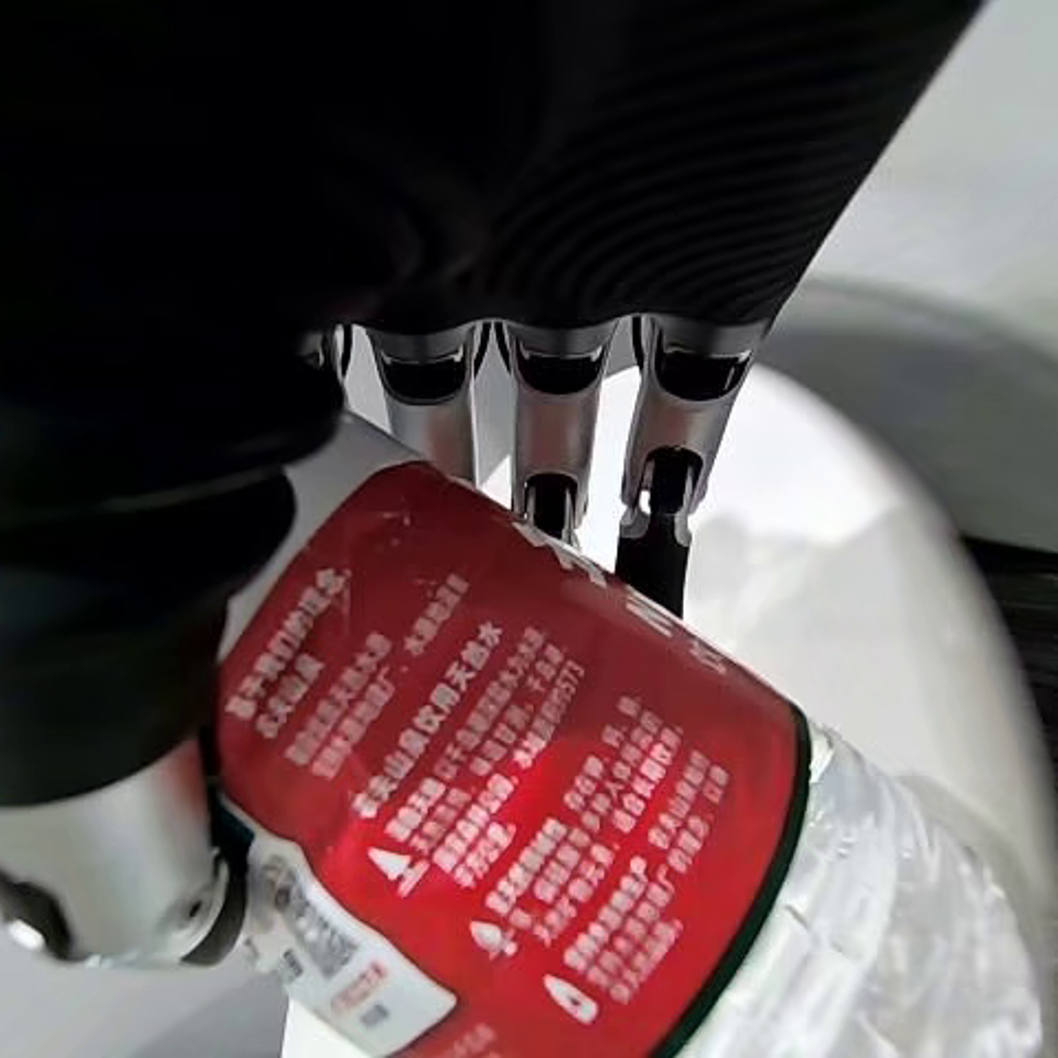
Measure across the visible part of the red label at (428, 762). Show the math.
Actual span ≈ 6.3 cm
Endpoints: (241, 637), (719, 956)
Span in pixels = √((719 − 241)² + (956 − 637)²) = 575 px
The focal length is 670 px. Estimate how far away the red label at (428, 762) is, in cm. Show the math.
Depth = focal length × actual span / span in pixels = 670 × 6.3 / 575 = 7.3 cm
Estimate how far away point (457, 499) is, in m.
0.092
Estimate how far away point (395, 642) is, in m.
0.077
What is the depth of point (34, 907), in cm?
6.9
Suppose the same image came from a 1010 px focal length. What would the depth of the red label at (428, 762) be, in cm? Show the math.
Depth = focal length × actual span / span in pixels = 1010 × 6.3 / 575 = 11.1 cm
